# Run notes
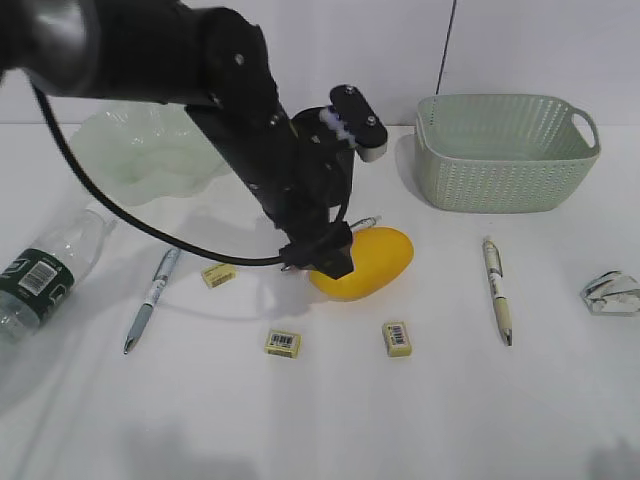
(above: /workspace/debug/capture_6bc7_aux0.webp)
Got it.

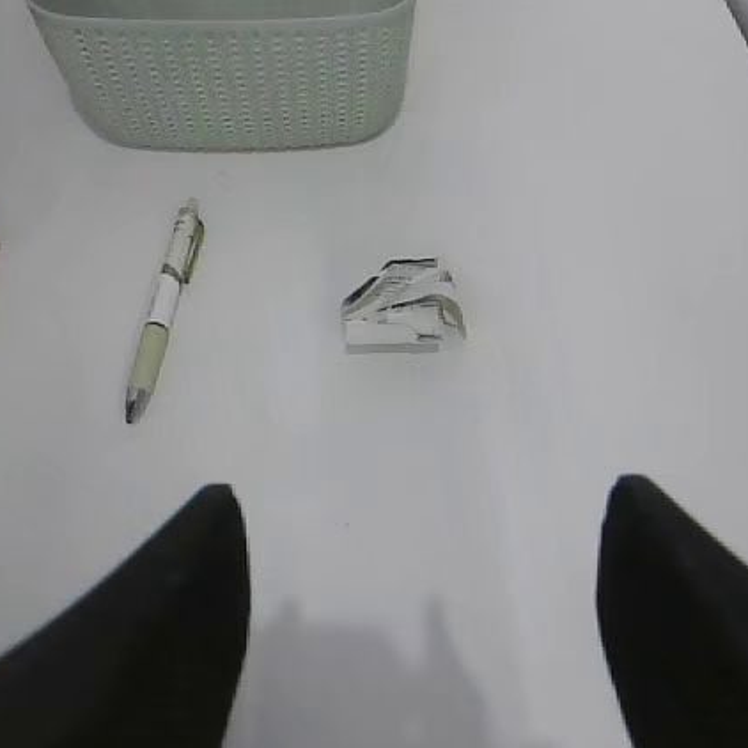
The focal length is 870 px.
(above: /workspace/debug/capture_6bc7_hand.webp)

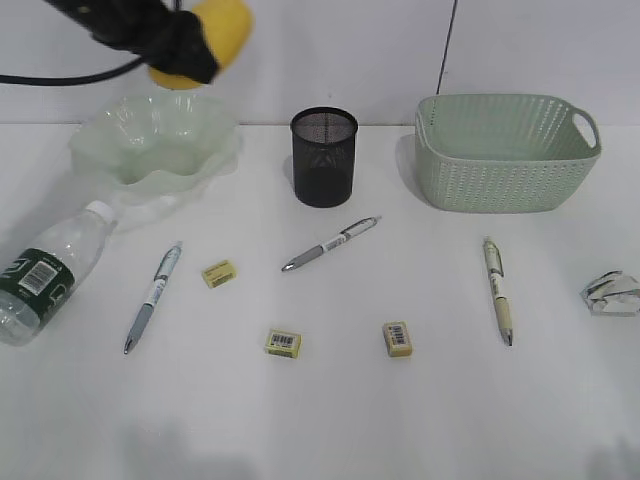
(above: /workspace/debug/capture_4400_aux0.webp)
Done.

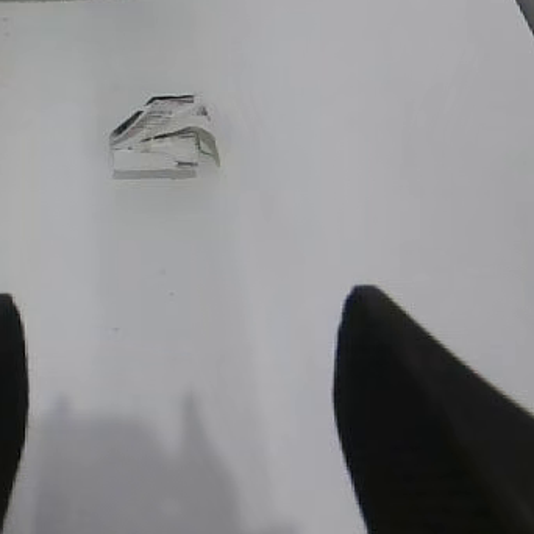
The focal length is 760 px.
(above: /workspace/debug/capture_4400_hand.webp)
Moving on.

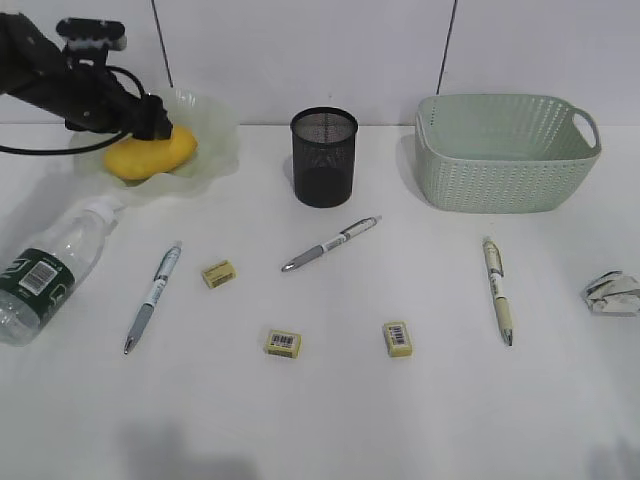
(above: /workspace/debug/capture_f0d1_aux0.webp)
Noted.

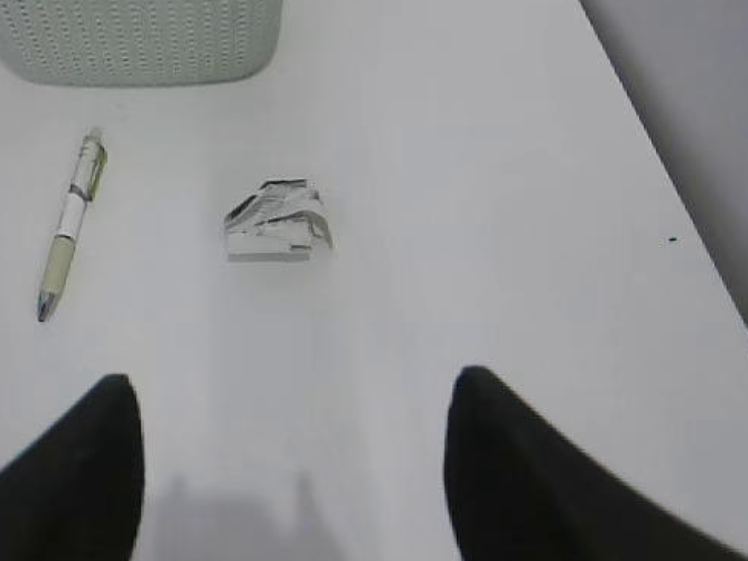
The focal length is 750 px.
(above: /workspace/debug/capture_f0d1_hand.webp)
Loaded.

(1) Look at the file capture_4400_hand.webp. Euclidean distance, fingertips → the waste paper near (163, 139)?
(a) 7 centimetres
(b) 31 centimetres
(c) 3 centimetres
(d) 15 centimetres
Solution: (b)
